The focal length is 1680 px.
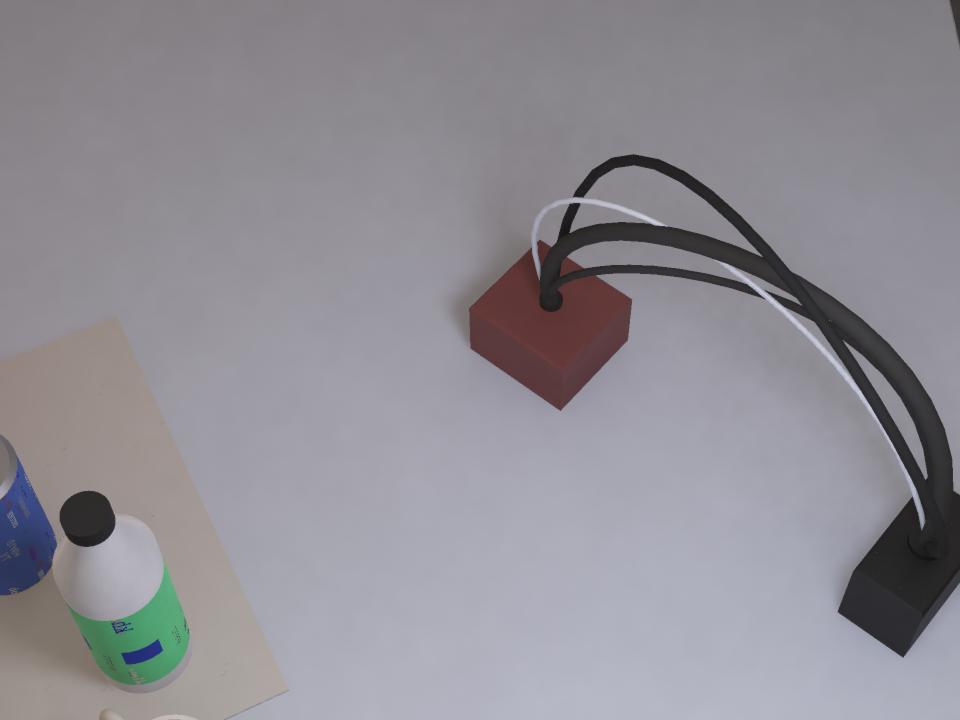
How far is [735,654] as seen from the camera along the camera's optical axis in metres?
1.127

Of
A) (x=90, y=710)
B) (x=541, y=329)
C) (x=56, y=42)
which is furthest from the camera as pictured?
(x=56, y=42)

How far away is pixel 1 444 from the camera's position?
108.1 cm

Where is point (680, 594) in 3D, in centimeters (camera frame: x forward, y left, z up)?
(115.2, -13.7, -16.1)

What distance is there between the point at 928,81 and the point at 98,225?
694 mm

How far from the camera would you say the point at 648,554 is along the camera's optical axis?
1.169 m

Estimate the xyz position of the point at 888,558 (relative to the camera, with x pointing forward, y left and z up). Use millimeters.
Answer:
(1092, -265, -129)

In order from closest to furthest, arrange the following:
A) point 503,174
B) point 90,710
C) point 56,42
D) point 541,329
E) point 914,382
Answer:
1. point 914,382
2. point 90,710
3. point 541,329
4. point 503,174
5. point 56,42

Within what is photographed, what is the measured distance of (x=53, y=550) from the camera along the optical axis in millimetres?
1161

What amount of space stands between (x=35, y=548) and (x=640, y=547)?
1.354ft

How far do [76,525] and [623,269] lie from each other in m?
0.393

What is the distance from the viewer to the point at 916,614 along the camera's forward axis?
107.2 centimetres

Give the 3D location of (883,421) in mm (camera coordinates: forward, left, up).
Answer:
(915, -219, -33)

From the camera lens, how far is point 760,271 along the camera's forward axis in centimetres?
100.4

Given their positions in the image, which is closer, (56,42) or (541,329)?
(541,329)

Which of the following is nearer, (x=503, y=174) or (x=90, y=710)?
(x=90, y=710)

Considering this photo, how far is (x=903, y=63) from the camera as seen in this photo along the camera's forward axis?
1419 millimetres

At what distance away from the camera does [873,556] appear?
1093 mm

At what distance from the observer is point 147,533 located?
1023mm

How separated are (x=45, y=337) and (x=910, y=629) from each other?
26.18 inches

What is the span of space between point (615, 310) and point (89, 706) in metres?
0.455

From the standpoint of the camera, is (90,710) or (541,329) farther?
(541,329)

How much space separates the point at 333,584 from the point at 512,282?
25.5 centimetres
